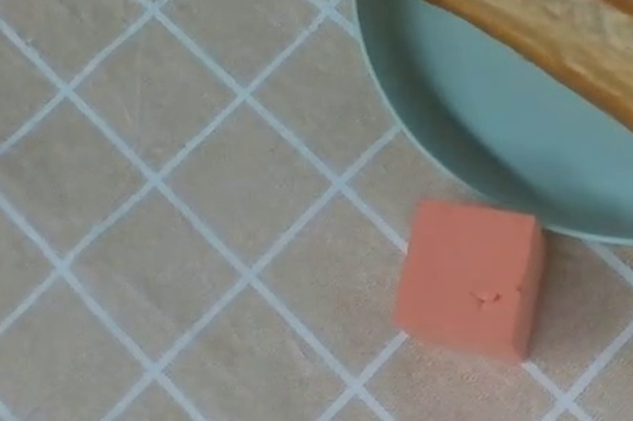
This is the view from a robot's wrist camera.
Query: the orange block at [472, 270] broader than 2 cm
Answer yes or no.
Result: Yes.
